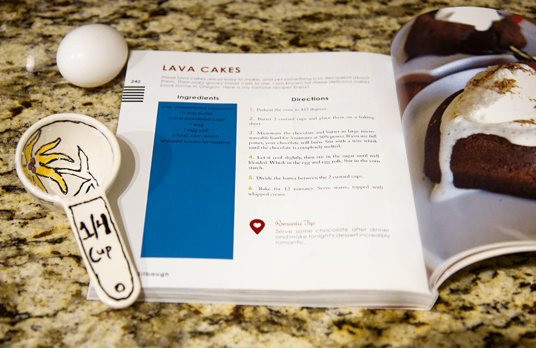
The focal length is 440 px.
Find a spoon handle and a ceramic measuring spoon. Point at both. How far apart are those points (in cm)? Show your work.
Spoon handle: pixel (103, 249), depth ~ 25.4 cm
Ceramic measuring spoon: pixel (81, 192), depth ~ 28.5 cm
Difference across the image ~ 4.1 cm
Depth difference = 28.5 - 25.4 = 3.1 cm
Straight-line distance = sqrt(difference across the image**2 + depth difference**2) = sqrt(4.1**2 + 3.1**2) = 5.1 cm
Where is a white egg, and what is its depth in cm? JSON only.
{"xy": [91, 55], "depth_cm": 31.7}
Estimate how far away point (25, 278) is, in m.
0.27
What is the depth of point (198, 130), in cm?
31.6
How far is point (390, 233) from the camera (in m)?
0.28
